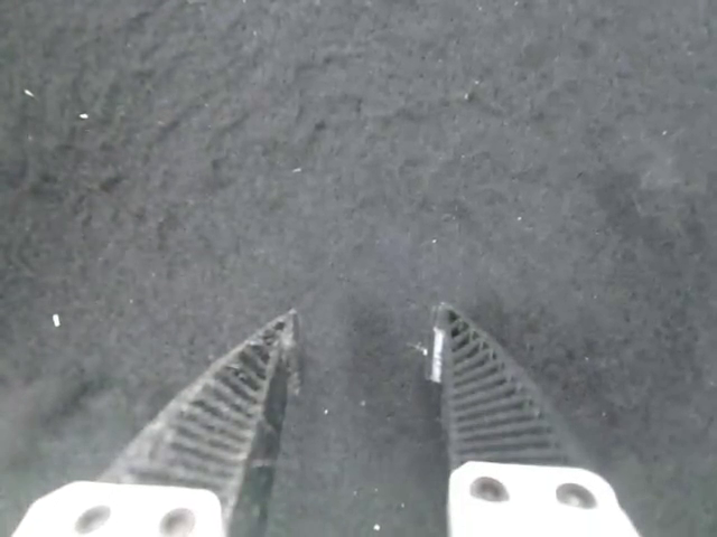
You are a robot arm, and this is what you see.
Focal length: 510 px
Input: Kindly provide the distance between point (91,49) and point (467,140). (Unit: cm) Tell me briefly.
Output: They're about 10.5 cm apart.
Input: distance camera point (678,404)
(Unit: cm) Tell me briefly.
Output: Somewhere near 14.7 cm.
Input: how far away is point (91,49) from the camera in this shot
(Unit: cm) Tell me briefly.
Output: About 13.7 cm.
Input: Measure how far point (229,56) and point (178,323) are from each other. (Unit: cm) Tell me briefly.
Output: Close to 7.5 cm.
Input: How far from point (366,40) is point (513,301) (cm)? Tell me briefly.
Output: Best guess: 8.3 cm.
